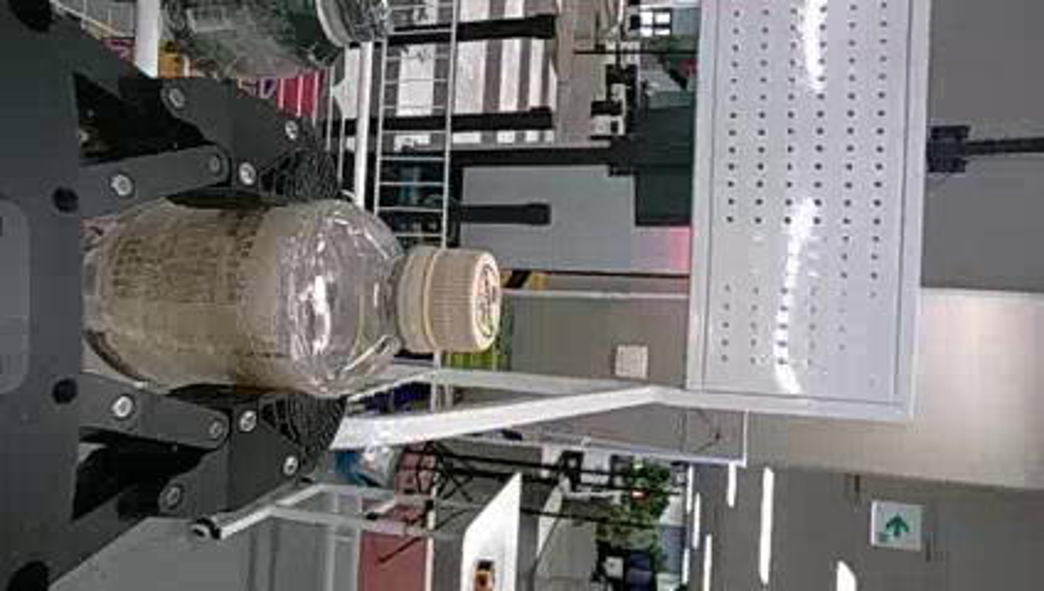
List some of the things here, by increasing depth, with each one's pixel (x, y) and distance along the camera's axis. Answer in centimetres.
white metal frame: [547, 410]; 39.3 cm
white perforated metal panel: [811, 124]; 47.8 cm

